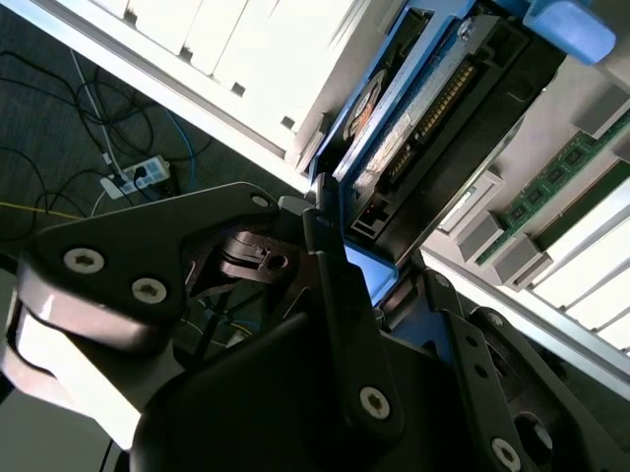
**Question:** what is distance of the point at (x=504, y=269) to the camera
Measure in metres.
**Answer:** Somewhere near 0.291 metres.

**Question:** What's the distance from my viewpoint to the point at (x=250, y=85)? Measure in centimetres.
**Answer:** Around 25.8 centimetres.

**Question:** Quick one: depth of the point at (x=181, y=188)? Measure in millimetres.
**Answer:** 1196 millimetres.

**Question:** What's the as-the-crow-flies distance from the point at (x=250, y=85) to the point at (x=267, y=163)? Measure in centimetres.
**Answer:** Around 5.6 centimetres, point to point.

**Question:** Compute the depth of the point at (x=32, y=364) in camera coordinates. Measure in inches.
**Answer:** Maybe 3.2 inches.

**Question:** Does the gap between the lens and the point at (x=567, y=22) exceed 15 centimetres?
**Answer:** no

